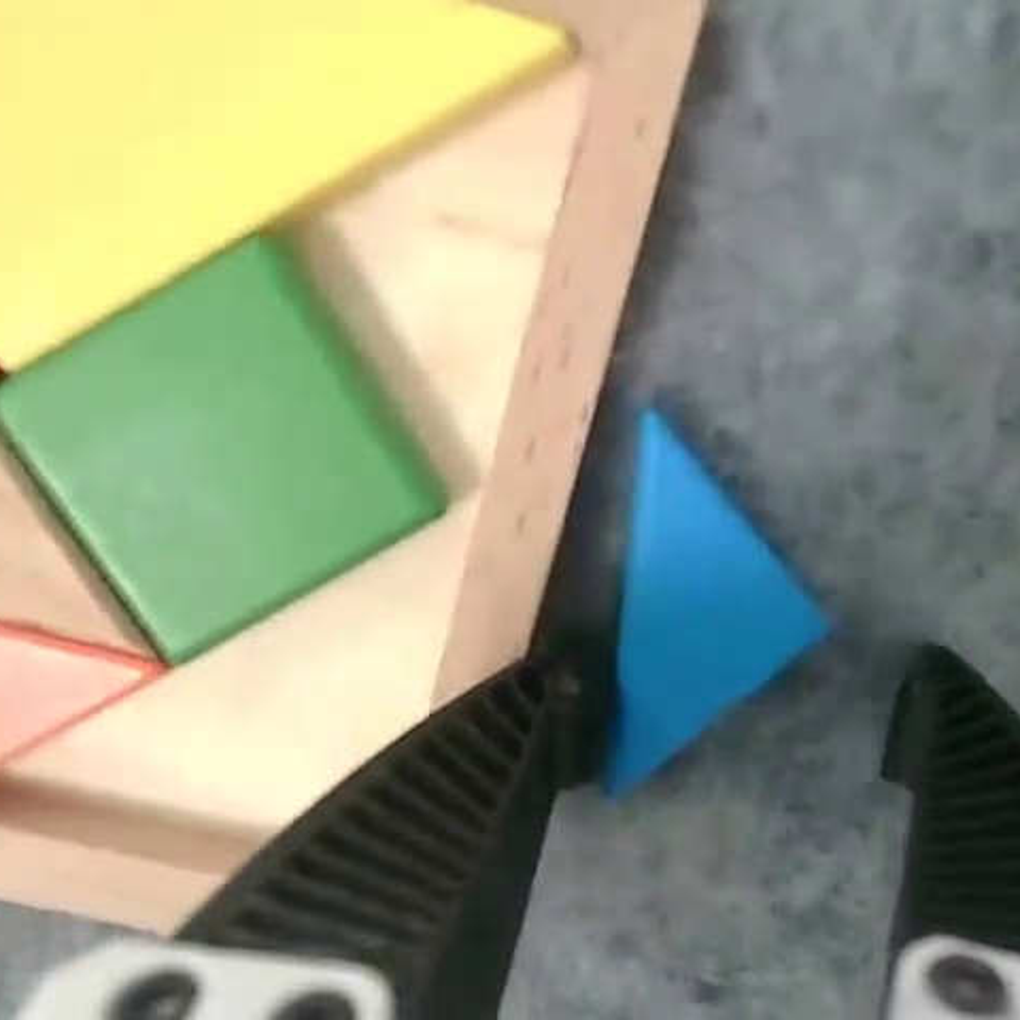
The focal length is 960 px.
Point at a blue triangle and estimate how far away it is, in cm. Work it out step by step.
Location: (700, 585)
Edge pixels: (624, 601), (827, 622)
Apparent span = sqrt((827 - 624)^2 + (622 - 601)^2) = 204 px
Real span ≈ 2.4 cm
Depth = focal length * real span / apparent span = 960 * 2.4 / 204 = 11.3 cm
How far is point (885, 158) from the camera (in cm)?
10.8
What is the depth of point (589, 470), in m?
0.116
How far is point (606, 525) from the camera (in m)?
0.117
